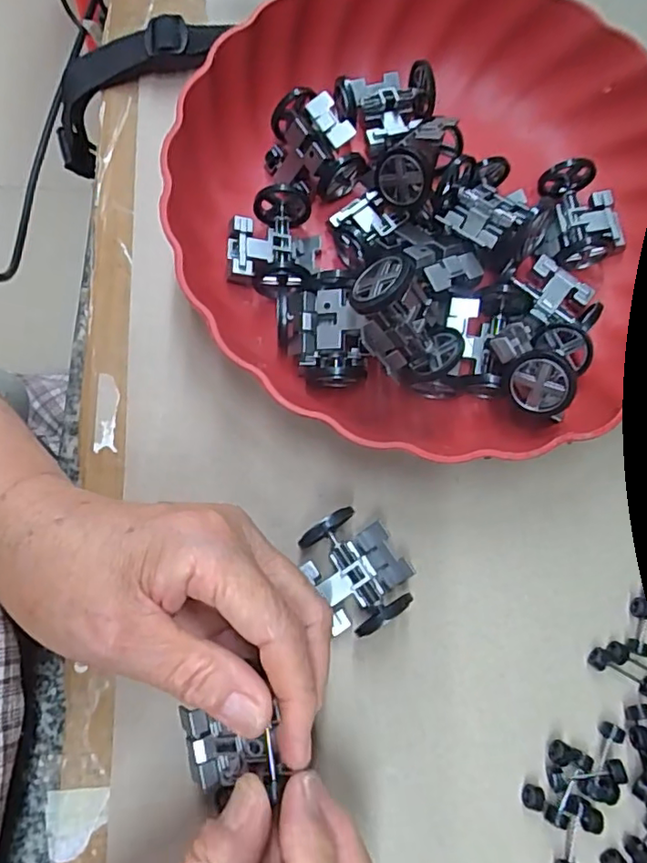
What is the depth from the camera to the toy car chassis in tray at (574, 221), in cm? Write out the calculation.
Opposite edges: (579, 158), (579, 270)
Real size parallel to the image plane ≈ 5.6 cm
Size in pixels = 270 - 158 = 112 px
Focal length ≈ 580 px
Depth = focal length · real size / size in pixels = 580 · 5.6 / 112 = 29.0 cm
